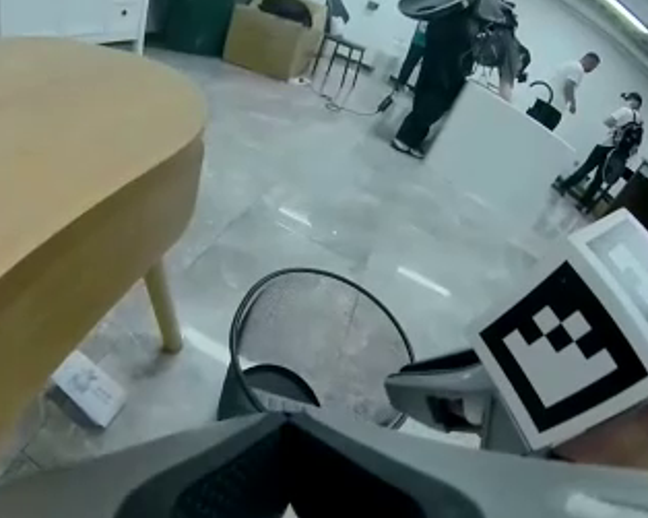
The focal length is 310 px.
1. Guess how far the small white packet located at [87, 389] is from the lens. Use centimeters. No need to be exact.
38 cm
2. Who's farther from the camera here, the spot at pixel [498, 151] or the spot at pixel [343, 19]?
the spot at pixel [343, 19]
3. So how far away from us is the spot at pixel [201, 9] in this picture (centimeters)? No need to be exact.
183 cm
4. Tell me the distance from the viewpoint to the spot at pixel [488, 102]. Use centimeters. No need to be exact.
155 cm
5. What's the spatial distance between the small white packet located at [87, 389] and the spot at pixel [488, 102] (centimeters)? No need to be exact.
203 cm
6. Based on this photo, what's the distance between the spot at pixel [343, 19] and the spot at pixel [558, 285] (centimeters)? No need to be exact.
357 cm
